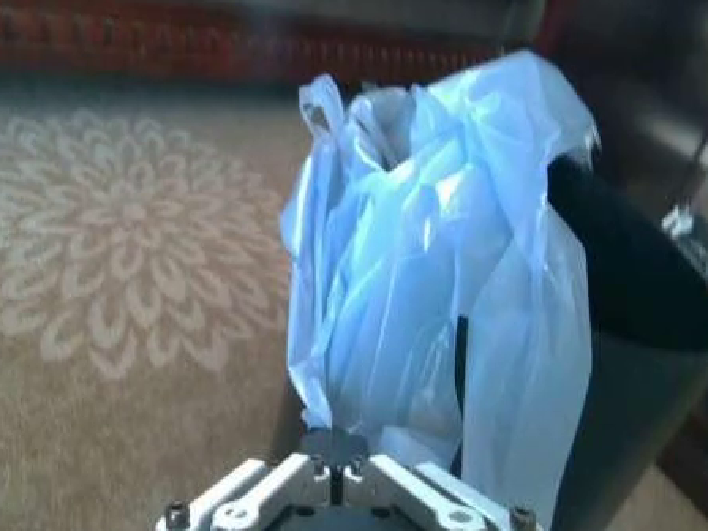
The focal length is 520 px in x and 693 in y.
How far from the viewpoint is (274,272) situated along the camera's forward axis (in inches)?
25.73

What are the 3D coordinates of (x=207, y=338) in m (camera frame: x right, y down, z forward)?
(-0.156, 0.058, 0.534)

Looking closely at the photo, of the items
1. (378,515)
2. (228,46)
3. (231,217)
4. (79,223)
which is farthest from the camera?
(228,46)

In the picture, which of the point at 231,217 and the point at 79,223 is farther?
the point at 231,217

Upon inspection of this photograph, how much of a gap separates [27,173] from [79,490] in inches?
14.47

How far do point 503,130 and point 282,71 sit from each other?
0.704m

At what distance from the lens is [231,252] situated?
64.9cm

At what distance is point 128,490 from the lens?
0.398 m

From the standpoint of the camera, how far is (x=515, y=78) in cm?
25.3

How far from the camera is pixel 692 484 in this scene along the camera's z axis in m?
0.624

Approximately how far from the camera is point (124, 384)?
1.505ft

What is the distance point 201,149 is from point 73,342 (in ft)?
1.263

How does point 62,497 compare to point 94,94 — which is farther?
point 94,94

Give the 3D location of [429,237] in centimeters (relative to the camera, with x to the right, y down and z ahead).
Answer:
(3.1, -0.9, 22.2)

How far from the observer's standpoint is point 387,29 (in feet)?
3.376

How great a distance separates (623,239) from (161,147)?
63.3cm

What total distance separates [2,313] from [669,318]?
541mm

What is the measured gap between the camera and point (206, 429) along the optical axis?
0.462m

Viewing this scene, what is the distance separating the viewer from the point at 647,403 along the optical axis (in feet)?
0.796

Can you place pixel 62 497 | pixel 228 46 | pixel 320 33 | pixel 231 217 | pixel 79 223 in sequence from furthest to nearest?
pixel 320 33 > pixel 228 46 > pixel 231 217 > pixel 79 223 > pixel 62 497

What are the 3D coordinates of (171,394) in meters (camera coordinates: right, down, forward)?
(-0.174, 0.092, 0.473)

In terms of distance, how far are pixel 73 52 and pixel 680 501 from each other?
2.777ft

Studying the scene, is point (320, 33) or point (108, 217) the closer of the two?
point (108, 217)
